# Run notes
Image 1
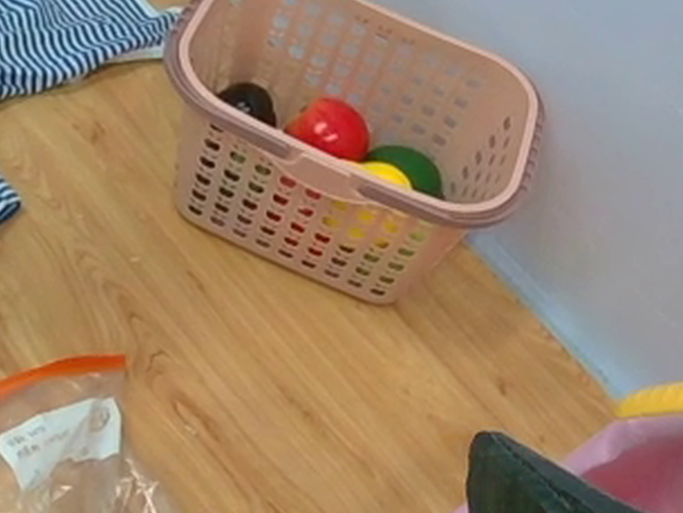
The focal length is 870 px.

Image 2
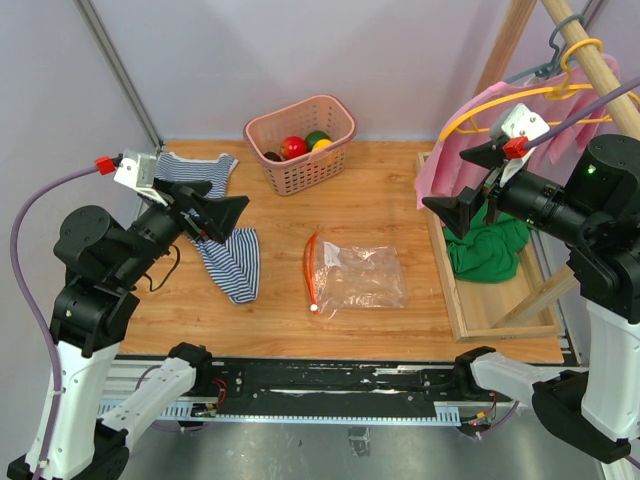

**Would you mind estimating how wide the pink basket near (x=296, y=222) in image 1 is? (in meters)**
0.281 meters.

